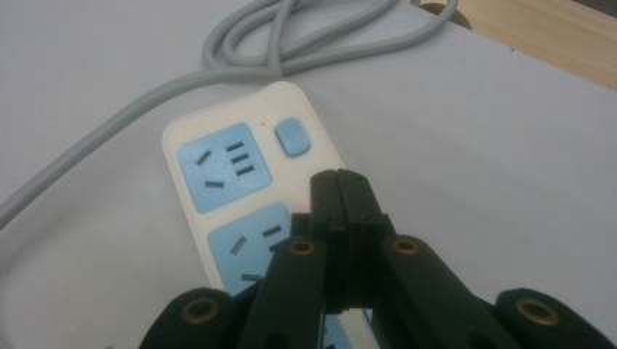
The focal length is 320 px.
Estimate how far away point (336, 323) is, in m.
0.117
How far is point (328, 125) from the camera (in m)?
0.180
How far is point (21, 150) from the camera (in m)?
0.169
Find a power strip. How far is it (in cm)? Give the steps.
Location: (249, 147)
Opposite edges: (186, 213), (338, 158)
Size in the image = sqrt((338 - 186)**2 + (213 - 158)**2) = 162 px
Actual size ~ 6.9 cm
Depth = focal length * actual size / size in the image = 320 * 6.9 / 162 = 13.6 cm
